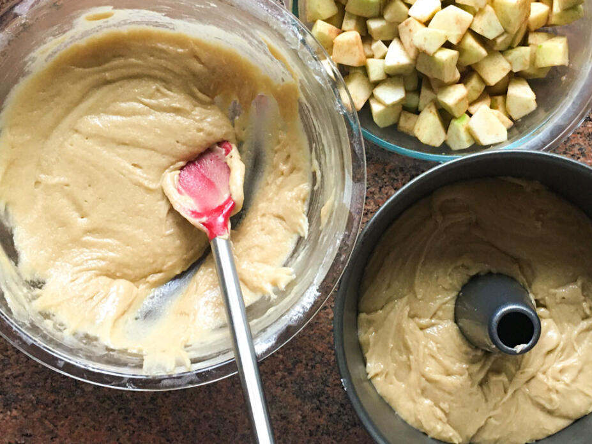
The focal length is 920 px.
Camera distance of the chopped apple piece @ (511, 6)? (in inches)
Approx. 23.4 in
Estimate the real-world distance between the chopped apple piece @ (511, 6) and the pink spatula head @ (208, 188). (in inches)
Approx. 9.1 in
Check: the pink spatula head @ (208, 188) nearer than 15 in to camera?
No
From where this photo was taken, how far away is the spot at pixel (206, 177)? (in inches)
Approx. 24.1 in
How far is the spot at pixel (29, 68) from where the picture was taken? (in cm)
Approx. 59.0 cm
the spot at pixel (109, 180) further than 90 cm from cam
No
